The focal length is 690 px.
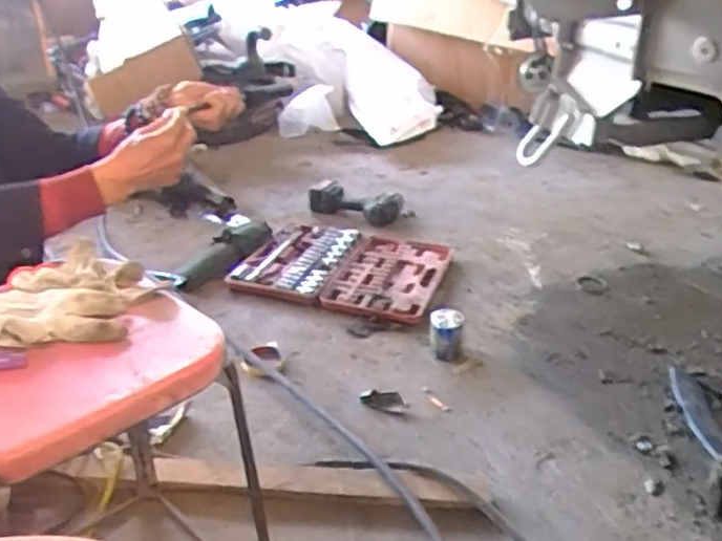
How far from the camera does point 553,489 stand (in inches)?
42.94

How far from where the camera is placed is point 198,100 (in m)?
1.052

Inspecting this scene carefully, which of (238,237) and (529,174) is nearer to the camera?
(238,237)

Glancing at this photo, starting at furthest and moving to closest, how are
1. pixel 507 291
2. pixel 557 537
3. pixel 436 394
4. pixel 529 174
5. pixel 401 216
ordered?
pixel 529 174 → pixel 401 216 → pixel 507 291 → pixel 436 394 → pixel 557 537

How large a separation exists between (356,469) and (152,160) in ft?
1.843

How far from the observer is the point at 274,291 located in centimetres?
156.2

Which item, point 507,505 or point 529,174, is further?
point 529,174

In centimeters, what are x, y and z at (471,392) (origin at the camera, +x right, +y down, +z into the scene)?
(20.8, 23.0, 130.2)

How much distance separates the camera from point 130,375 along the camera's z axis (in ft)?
2.012

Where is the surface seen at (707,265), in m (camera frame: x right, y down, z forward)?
(0.862, -0.012, 1.737)

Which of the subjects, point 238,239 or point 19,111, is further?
point 238,239

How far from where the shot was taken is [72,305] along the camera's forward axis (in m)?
0.684

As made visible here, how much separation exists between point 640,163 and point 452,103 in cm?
74.3

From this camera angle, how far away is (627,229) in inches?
75.71

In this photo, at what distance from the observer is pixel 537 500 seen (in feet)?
3.498

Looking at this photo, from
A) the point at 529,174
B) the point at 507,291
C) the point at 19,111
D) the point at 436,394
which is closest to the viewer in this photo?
the point at 19,111

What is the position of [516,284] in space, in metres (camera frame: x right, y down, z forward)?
(0.371, 0.034, 1.654)

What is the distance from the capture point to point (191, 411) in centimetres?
122.3

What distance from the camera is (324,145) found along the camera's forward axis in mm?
2383

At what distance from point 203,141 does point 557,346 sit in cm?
148.5

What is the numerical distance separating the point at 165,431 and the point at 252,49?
5.128ft

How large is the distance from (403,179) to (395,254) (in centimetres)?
46.8

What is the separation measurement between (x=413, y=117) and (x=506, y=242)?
2.382 ft
